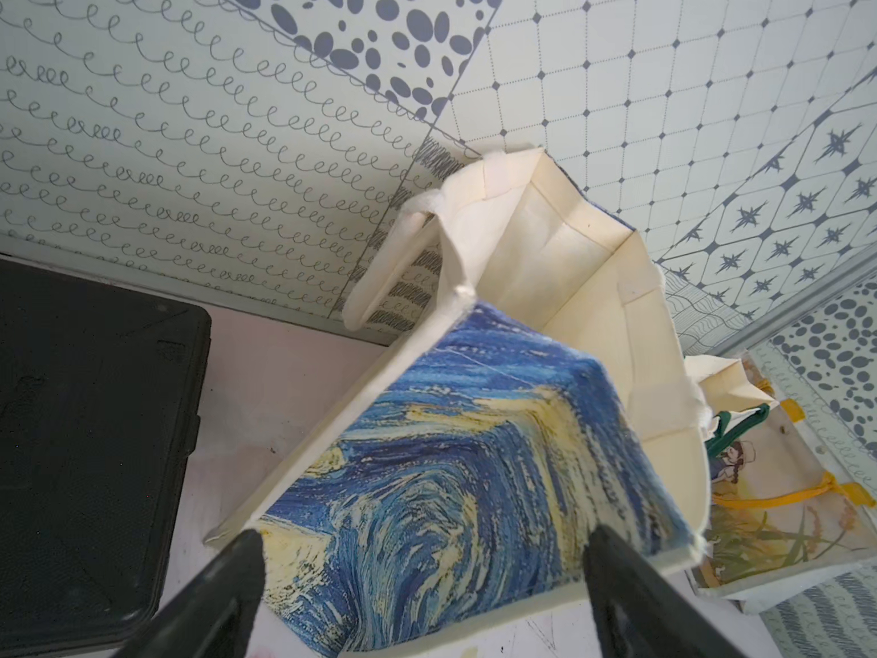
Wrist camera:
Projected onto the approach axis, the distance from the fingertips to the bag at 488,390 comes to 76 mm.
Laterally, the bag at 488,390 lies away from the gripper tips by 27 mm right.
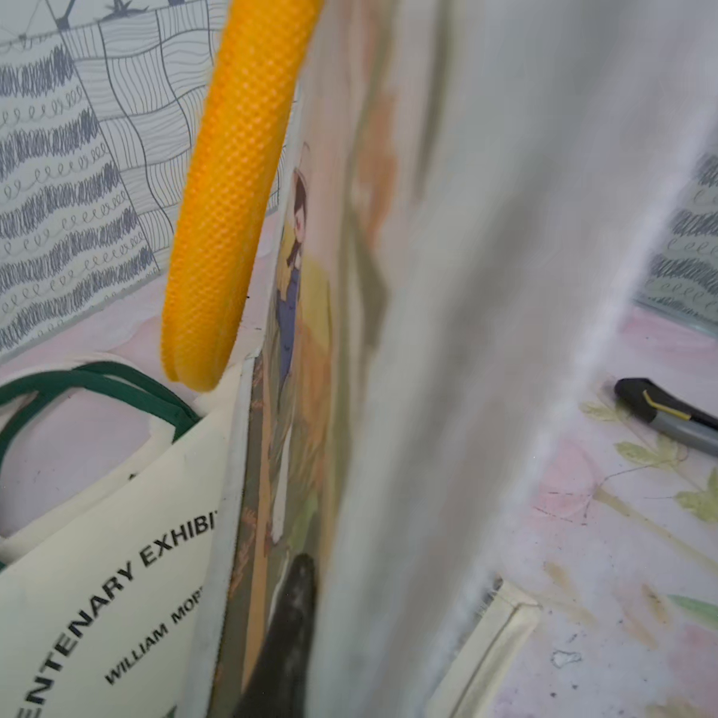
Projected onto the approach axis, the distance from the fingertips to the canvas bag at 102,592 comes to 117 mm.
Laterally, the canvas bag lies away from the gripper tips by 154 mm left.
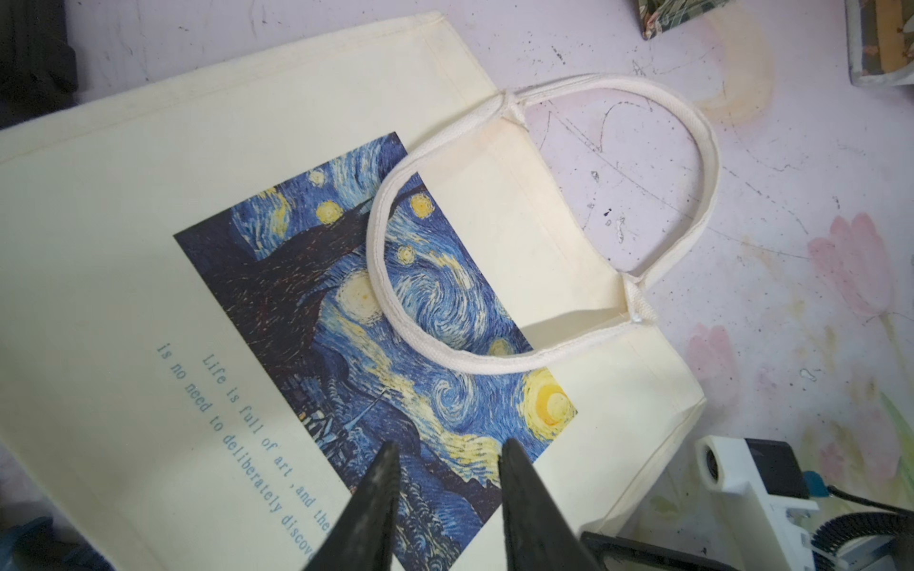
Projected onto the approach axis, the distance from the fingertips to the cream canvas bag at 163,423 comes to 47 mm.
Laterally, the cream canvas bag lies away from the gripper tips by 140 mm left.
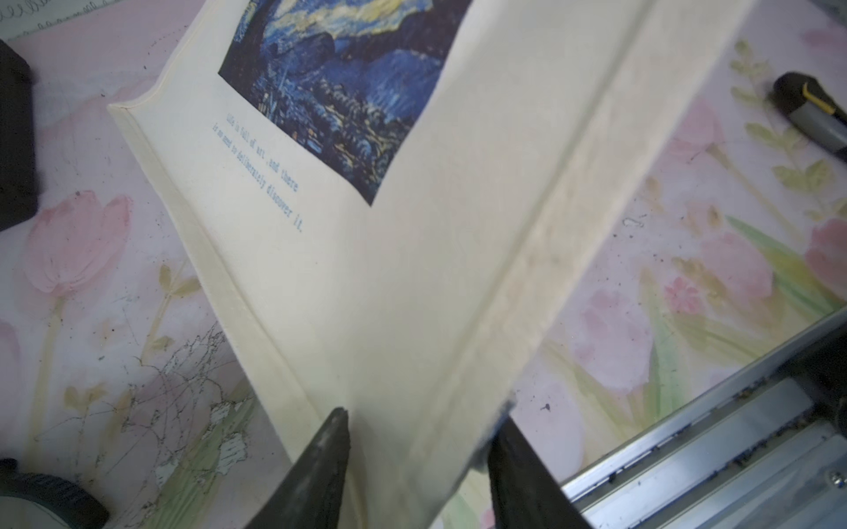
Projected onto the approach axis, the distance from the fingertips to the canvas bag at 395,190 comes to 39 mm.
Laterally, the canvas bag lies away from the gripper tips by 8 mm left.
